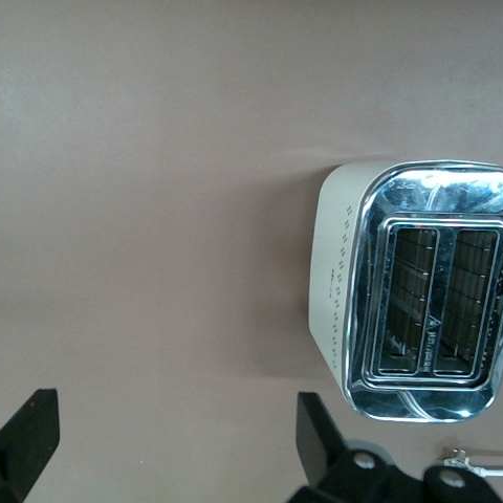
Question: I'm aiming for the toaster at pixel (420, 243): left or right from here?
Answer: Right.

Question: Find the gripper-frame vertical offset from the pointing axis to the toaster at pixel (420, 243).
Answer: Up by 4.5cm.

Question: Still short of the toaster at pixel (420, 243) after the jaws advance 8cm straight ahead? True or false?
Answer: True.

